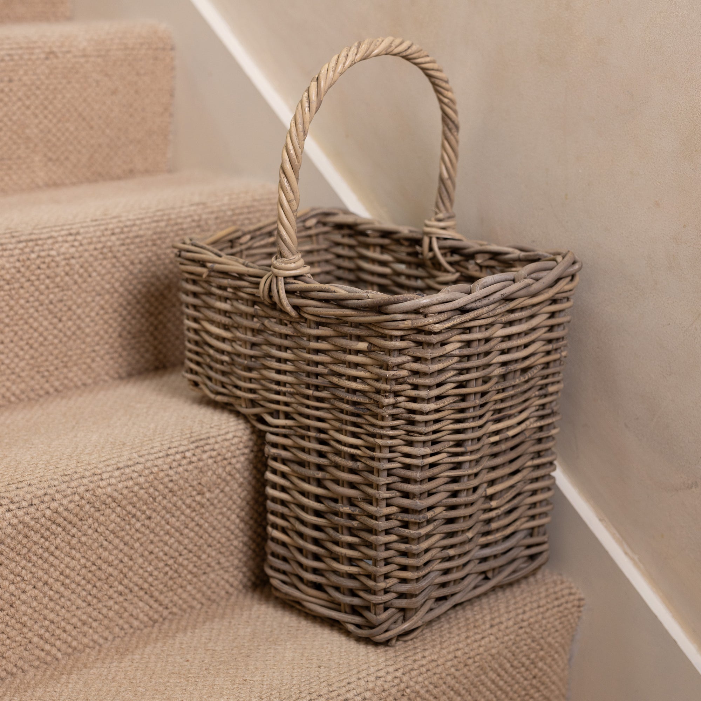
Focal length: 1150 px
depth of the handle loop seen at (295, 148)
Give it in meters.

1.131 m

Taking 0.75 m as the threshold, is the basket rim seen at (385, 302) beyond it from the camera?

yes

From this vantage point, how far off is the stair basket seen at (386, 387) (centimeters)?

109.8 cm

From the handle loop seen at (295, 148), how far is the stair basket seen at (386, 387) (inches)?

10.0 in

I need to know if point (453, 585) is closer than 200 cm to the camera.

yes

